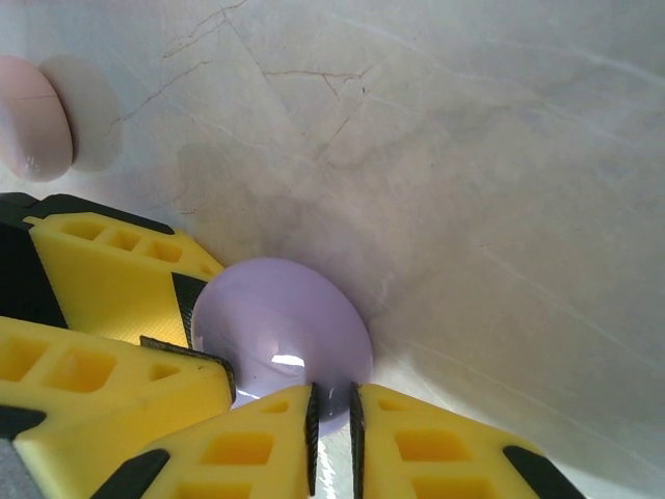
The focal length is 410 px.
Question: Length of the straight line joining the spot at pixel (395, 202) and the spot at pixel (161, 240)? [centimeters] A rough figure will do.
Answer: 8

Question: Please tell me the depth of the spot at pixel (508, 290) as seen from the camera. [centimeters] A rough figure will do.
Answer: 8

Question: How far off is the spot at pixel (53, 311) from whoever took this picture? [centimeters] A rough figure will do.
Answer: 11

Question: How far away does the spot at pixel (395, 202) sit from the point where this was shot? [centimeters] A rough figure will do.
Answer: 8

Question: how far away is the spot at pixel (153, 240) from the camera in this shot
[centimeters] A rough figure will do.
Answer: 13

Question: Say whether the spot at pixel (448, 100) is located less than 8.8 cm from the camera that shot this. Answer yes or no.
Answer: Yes

